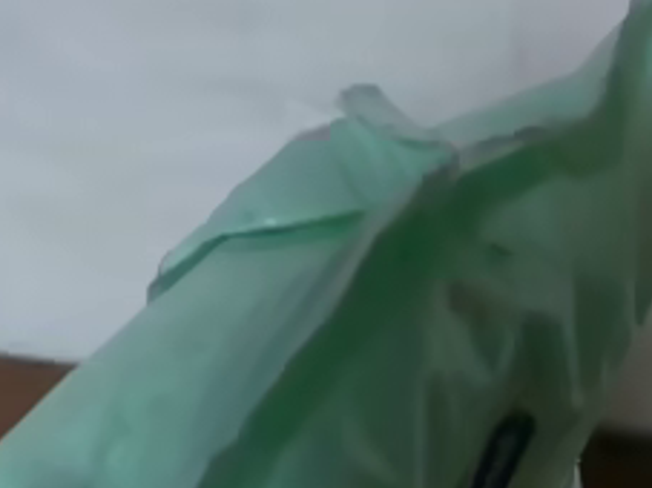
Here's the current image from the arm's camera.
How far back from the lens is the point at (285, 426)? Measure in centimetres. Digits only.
6.8
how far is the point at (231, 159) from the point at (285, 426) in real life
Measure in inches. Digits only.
7.6
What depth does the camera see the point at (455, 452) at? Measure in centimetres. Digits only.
7.7
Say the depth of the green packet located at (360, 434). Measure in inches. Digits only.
2.8
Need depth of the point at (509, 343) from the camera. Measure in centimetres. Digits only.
8.5
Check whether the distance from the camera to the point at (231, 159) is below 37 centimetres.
Yep.
